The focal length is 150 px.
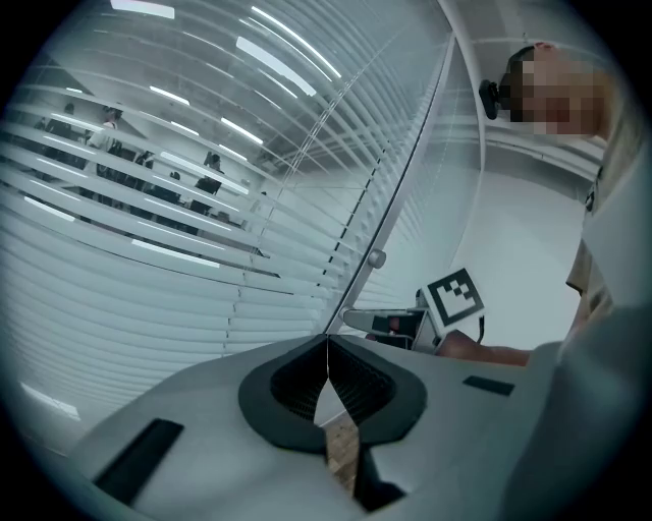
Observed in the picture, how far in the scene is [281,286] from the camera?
0.20 meters

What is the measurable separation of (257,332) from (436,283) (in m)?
0.24

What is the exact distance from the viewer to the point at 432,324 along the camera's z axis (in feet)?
0.49

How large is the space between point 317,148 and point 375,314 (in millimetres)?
226

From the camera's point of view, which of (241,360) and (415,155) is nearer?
(241,360)

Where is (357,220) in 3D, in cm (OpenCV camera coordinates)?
(4.7, -6.4, 23.6)

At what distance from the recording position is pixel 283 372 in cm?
6.3

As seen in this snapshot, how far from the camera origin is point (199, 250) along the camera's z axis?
12.1cm

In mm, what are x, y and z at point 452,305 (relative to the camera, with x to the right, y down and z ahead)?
(145, 52, 144)

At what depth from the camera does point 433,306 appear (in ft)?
0.50

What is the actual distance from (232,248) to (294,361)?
0.421 feet

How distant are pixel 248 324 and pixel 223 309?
4.0 centimetres

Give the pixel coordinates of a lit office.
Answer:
(153, 173)

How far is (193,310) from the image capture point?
0.431 ft

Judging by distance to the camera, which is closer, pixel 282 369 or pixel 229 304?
pixel 282 369

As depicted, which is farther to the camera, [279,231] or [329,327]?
[329,327]

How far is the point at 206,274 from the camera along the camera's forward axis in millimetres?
133

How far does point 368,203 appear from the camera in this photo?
0.23 m
